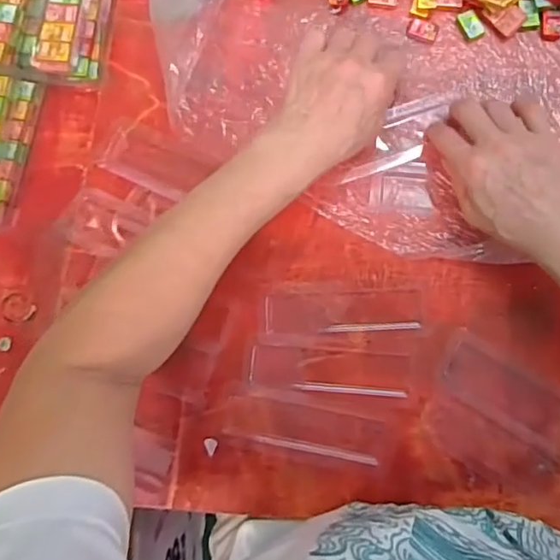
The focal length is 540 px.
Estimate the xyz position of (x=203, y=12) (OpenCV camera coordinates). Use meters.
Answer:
(-0.061, -0.219, 0.416)

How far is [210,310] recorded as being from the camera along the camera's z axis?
0.457 metres

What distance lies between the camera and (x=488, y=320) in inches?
16.88

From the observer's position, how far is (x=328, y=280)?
45.1 cm

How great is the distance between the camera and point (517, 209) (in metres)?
0.349

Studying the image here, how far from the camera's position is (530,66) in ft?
1.363

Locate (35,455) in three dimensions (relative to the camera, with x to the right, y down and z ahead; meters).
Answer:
(-0.124, 0.086, 0.344)

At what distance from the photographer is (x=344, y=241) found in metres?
0.448

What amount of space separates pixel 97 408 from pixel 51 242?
0.190 meters

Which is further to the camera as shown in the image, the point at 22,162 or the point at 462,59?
the point at 22,162

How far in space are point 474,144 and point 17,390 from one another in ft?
1.086

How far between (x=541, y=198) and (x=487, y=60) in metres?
0.158

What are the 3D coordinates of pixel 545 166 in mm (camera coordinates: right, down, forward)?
(191, -81, 349)

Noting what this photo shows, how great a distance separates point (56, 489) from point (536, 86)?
43.1 cm

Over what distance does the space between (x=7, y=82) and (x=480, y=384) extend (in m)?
0.459

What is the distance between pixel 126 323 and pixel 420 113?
0.910 feet

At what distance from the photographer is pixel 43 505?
306mm

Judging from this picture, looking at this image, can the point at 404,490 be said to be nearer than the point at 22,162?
Yes

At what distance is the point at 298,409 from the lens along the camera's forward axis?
46.0 centimetres

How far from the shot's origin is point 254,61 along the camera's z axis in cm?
46.0
